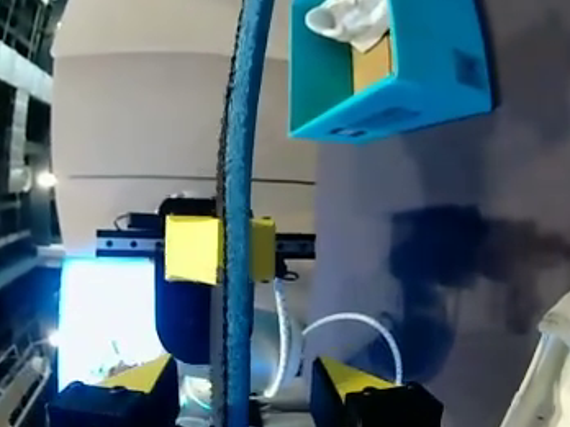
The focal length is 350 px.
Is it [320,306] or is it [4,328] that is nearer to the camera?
[320,306]

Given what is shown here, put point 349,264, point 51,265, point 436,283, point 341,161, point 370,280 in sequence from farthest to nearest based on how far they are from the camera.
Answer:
point 51,265, point 341,161, point 349,264, point 370,280, point 436,283

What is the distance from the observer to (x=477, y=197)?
1.207 feet

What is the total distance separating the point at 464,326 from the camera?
1.214 ft

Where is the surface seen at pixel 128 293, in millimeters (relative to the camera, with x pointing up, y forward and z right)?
(-430, 1684, -837)

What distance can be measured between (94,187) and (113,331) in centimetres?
80.3

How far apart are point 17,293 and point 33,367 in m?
1.374

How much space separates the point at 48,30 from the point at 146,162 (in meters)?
4.665

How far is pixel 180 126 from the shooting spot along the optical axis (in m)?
1.699

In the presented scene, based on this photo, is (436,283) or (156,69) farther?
(156,69)

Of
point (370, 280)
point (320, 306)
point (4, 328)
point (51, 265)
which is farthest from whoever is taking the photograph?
point (51, 265)

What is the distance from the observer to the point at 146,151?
1700 mm

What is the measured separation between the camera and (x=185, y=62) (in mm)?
1583

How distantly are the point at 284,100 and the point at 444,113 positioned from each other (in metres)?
1.481

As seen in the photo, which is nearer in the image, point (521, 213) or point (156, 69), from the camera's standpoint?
point (521, 213)

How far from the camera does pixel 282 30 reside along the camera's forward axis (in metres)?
1.698

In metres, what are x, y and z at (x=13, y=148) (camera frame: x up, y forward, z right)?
(1.108, 4.089, -4.166)

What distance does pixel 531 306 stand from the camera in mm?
276

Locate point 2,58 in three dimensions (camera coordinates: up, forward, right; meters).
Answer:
(2.290, 3.237, -3.831)

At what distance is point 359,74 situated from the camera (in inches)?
25.34

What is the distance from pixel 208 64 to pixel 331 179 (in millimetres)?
1166

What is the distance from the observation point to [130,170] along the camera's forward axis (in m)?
1.713

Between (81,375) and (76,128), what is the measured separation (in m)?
1.350
